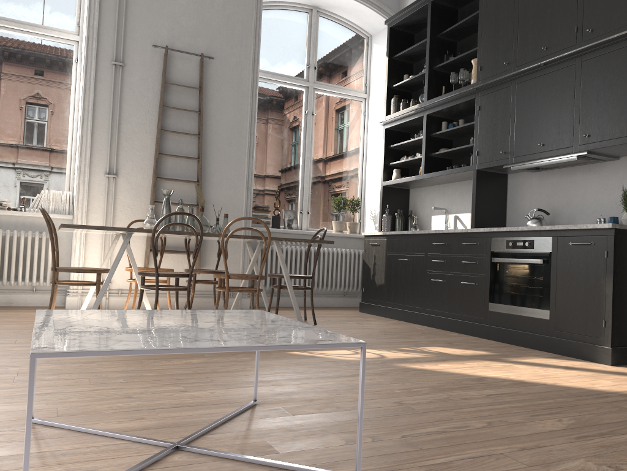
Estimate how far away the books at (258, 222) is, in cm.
663.0
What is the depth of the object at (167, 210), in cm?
485.9
